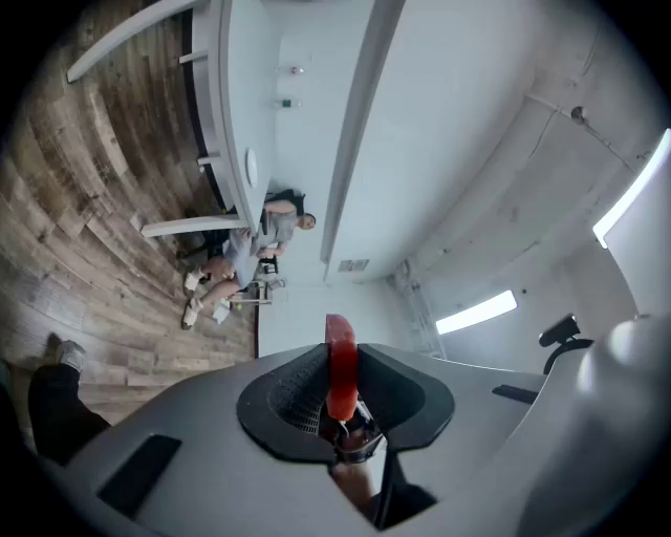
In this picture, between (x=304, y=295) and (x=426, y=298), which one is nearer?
(x=426, y=298)

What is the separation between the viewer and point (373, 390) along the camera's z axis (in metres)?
0.08

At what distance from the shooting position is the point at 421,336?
8.913 feet

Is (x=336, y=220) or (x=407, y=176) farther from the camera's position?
(x=336, y=220)

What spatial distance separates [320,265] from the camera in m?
2.92

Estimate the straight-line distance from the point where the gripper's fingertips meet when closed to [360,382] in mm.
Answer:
30

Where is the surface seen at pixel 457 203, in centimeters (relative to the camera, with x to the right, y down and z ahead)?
(161.5, -87.3, 176.3)

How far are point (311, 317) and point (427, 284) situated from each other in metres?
2.16

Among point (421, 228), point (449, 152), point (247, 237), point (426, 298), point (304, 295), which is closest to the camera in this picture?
point (247, 237)

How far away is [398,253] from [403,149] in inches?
72.87

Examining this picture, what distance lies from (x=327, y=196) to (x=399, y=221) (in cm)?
104.9

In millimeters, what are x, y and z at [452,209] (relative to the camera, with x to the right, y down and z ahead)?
(1595, -829, 1863)

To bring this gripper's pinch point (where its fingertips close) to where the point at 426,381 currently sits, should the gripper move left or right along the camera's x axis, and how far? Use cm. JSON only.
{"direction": "right", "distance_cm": 3.0}

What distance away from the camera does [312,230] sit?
2.15 m

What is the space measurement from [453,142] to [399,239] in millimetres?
1544

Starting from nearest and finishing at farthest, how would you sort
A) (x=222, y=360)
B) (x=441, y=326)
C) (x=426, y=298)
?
(x=222, y=360) < (x=441, y=326) < (x=426, y=298)

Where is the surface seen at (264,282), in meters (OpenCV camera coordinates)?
(-1.236, 0.241, 2.519)

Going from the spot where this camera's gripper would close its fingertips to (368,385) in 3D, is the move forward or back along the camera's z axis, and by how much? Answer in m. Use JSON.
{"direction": "back", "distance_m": 0.024}

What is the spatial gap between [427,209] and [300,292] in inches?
101.71

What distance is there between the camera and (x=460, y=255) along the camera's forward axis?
1910 millimetres

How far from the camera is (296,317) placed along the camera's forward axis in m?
2.75

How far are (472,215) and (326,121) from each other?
192.8cm

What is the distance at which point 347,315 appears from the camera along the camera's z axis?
2999mm

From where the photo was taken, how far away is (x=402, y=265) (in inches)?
123.83

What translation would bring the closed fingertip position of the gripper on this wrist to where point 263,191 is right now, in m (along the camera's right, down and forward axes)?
(-0.449, -0.510, 0.725)

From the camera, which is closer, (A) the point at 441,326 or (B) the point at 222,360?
(B) the point at 222,360

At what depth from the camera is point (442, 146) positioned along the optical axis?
1154 millimetres
